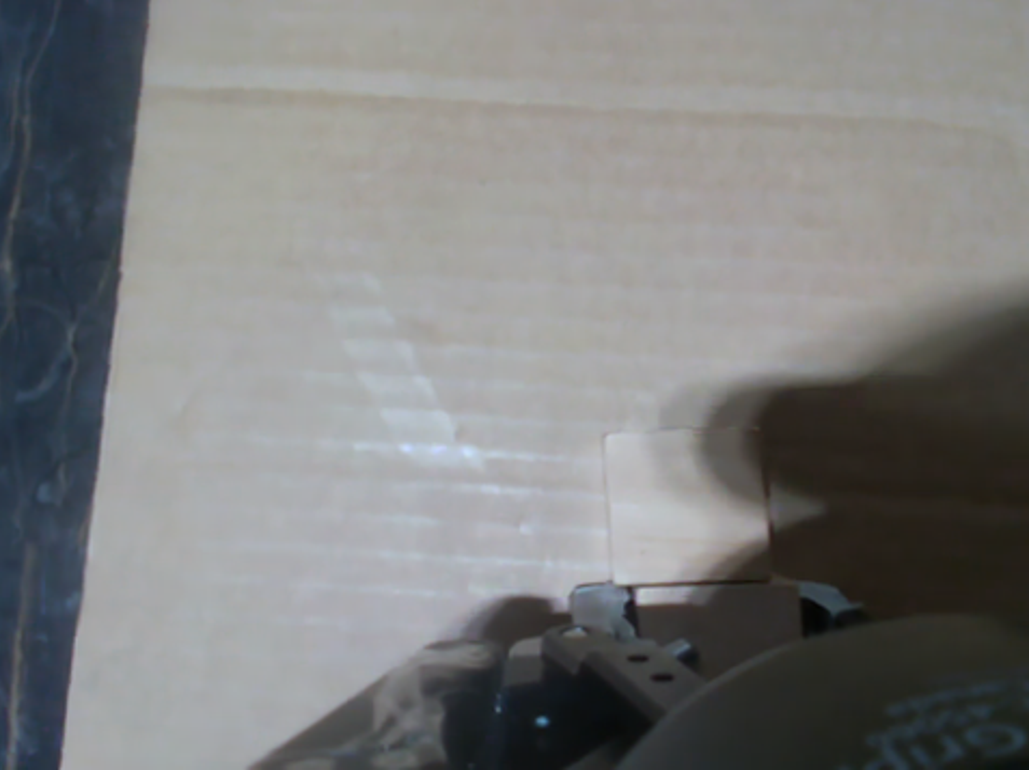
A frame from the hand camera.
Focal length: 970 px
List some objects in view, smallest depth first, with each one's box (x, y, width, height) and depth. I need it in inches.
light wooden block: [634, 585, 168, 94], 7.7 in
light wooden block: [604, 429, 166, 156], 8.2 in

